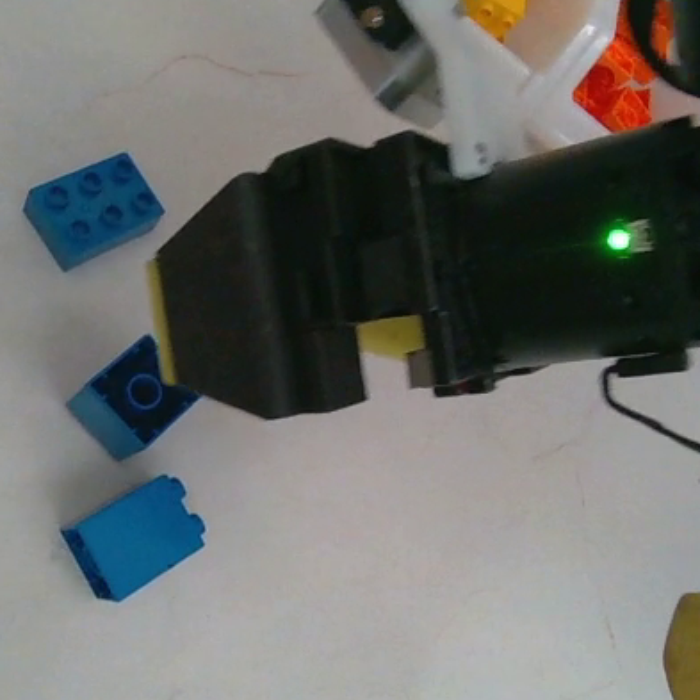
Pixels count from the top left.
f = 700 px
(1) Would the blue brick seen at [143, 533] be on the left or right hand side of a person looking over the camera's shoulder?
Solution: left
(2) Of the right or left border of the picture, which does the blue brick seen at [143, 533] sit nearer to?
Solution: left
